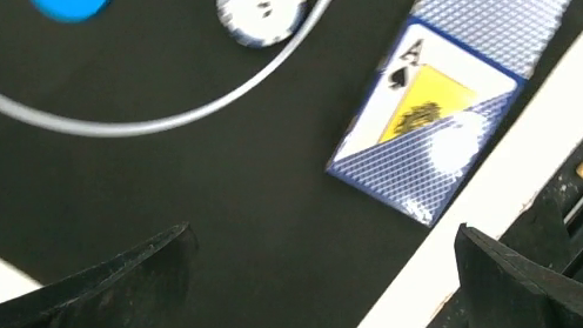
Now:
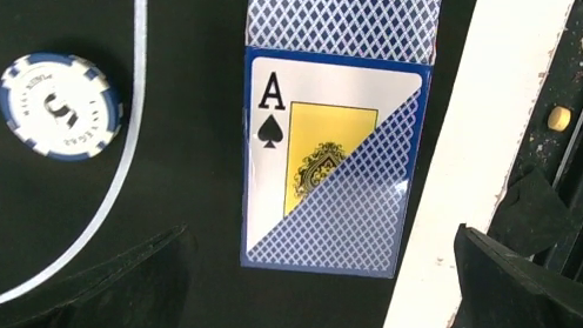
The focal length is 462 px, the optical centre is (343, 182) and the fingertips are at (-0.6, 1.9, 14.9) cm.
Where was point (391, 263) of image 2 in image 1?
[434, 215]
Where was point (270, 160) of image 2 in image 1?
[388, 98]
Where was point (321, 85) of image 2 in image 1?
[448, 60]
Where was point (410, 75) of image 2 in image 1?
[509, 79]
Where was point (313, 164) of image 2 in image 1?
[416, 113]
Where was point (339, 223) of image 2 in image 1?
[412, 166]
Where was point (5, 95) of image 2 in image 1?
out of view
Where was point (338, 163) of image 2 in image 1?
[433, 120]
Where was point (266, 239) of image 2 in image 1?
[355, 155]
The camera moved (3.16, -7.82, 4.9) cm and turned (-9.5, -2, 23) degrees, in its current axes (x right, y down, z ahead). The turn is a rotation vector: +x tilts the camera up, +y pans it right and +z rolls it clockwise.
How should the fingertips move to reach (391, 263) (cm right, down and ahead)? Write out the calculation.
Same point in image 1: (434, 215)
Lens distortion: small
Corrected for the turn = (434, 215) rotated by (9.5, 2, -23) degrees = (442, 98)
Shift in y = 98 - 263 = -165 px
Pixels from centre = 98 - 182 = -84 px
Depth = (focal length · move down - pixels from centre · move ahead) / shift = (462 · (-7.82) - (-84) · 4.9) / (-165) = (-3612.84 - (-411.6)) / (-165) = -3201.24 / (-165) = 19.4 cm
Right of the camera = (x - centre x) · depth / focal length = (391 - 343) · 19.4 / 462 = 2.0 cm
Down from the camera = (y - centre y) · depth / focal length = (263 - 182) · 19.4 / 462 = 3.4 cm
Offset = (right, down, depth) - fingertips = (2.0, 3.4, 19.4) - (-0.6, 1.9, 14.9) = (2.6, 1.5, 4.5) cm
Between the fingers? no
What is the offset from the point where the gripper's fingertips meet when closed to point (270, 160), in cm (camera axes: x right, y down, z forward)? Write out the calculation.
Same point in image 1: (388, 98)
Lens distortion: small
Corrected for the turn = (388, 98) rotated by (9.5, 2, -23) degrees = (352, 2)
Shift in y = 2 - 160 = -158 px
Pixels from centre = 2 - 182 = -180 px
Depth = (focal length · move down - pixels from centre · move ahead) / shift = (462 · (-7.82) - (-180) · 4.9) / (-158) = (-3612.84 - (-882)) / (-158) = -2730.84 / (-158) = 17.3 cm
Right of the camera = (x - centre x) · depth / focal length = (270 - 343) · 17.3 / 462 = -2.7 cm
Down from the camera = (y - centre y) · depth / focal length = (160 - 182) · 17.3 / 462 = -0.8 cm
Offset = (right, down, depth) - fingertips = (-2.7, -0.8, 17.3) - (-0.6, 1.9, 14.9) = (-2.1, -2.7, 2.4) cm
Between the fingers? no
